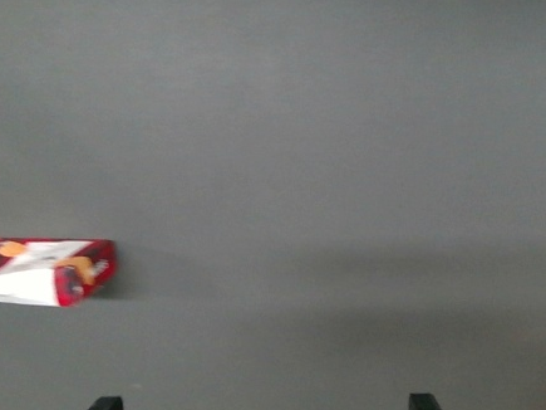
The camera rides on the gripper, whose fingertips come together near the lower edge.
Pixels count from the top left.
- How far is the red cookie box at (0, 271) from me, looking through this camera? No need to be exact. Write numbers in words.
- Forty-nine centimetres.
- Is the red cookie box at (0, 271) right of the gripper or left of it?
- Left.
